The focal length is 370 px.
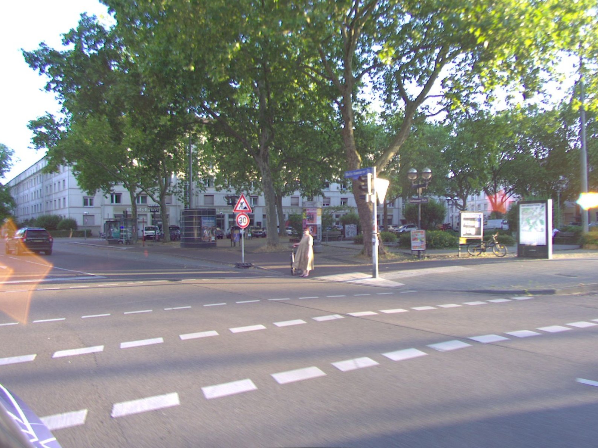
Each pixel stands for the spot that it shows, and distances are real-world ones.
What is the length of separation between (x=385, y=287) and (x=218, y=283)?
4.73 m

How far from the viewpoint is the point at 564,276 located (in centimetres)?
1048

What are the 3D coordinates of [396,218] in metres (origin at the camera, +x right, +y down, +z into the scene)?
(20.29, -1.11, 76.77)

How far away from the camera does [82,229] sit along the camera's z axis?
6332cm

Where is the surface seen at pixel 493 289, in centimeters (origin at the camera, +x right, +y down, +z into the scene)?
(477, 155, 897)

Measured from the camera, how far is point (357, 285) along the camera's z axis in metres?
10.7

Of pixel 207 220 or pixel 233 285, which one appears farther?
pixel 207 220

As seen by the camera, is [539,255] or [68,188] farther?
[68,188]

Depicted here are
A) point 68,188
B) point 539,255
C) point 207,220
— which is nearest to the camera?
point 539,255

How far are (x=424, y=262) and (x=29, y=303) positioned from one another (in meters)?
12.8

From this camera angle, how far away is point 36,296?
29.5ft

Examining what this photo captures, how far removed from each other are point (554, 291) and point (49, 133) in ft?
110

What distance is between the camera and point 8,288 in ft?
34.3

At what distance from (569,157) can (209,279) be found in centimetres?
5858

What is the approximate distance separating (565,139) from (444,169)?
1965cm

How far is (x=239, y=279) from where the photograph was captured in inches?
478

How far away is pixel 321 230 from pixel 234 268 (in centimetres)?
665

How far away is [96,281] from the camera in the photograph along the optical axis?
11.7 meters

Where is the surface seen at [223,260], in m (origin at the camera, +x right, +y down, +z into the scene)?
(-3.73, 1.74, 18.74)

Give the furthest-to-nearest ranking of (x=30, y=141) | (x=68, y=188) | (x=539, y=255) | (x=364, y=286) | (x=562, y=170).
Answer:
(x=68, y=188) > (x=562, y=170) > (x=30, y=141) > (x=539, y=255) > (x=364, y=286)

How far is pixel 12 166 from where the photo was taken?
7203 centimetres

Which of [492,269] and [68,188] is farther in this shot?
[68,188]

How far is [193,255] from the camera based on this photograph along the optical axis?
75.1 feet
